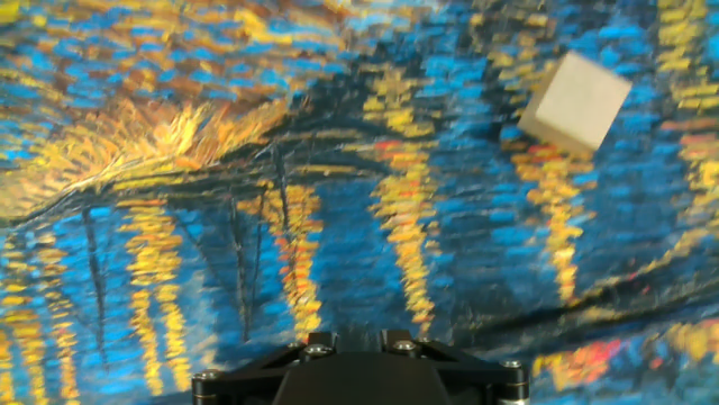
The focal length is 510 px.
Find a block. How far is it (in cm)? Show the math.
Position in the image: (580, 95)
Edge pixels: (554, 143), (596, 64)
Apparent size = sqrt((596 - 554)^2 + (143 - 64)^2) = 89 px
Physical size ≈ 7.4 cm
Distance = focal length * physical size / apparent size = 510 * 7.4 / 89 = 42.4 cm
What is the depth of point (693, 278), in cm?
46.9
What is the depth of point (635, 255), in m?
0.477
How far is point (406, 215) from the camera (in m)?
0.490
